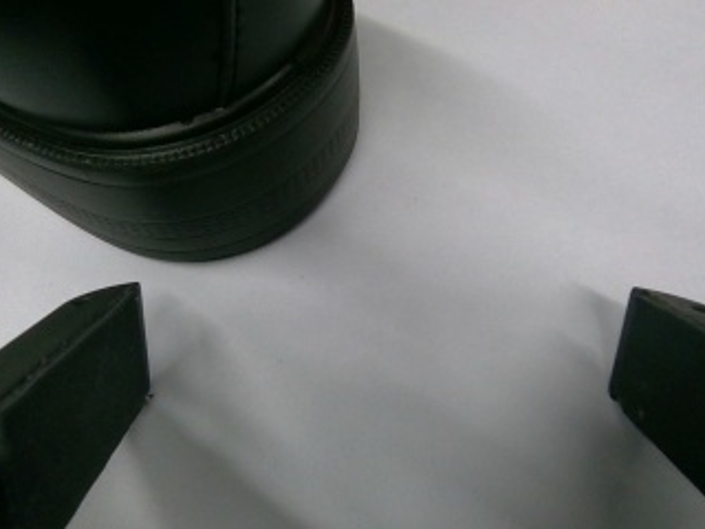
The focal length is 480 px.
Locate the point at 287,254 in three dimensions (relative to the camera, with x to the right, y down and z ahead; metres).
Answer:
(-0.019, -0.003, 0.140)

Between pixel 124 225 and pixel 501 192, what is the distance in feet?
0.350

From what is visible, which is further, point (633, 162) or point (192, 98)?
point (633, 162)

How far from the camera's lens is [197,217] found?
0.114 metres

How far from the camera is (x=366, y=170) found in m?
0.149

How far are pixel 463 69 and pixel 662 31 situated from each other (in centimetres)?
7.1

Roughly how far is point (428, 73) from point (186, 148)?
96 millimetres

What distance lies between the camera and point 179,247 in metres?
0.128

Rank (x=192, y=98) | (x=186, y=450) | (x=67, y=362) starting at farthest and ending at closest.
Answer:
(x=186, y=450)
(x=192, y=98)
(x=67, y=362)

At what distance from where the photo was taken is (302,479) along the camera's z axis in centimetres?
12.0

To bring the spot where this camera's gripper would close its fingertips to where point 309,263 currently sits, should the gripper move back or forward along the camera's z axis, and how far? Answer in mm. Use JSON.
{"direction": "forward", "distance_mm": 27}

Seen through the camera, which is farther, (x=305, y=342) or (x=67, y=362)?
(x=305, y=342)

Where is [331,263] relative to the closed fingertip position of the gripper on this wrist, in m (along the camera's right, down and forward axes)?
(-0.010, -0.007, 0.027)

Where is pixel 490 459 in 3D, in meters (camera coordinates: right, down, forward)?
(0.035, 0.049, 0.122)

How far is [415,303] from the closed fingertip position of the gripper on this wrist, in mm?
27

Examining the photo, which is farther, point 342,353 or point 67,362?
point 342,353

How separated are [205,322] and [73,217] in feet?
0.147

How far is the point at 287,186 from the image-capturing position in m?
0.120

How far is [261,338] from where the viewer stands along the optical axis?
132mm

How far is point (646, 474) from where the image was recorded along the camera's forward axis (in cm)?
12.2

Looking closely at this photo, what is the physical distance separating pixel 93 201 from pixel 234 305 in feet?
0.150

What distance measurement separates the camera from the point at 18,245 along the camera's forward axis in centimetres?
14.1

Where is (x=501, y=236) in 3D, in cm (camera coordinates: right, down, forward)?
(4.3, -0.8, 14.2)

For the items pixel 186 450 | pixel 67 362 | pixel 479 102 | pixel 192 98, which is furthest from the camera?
pixel 479 102

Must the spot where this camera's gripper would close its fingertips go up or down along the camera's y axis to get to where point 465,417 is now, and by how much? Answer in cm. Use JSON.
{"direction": "down", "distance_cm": 3.3}

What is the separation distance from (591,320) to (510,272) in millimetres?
25

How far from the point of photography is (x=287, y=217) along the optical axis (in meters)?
0.132
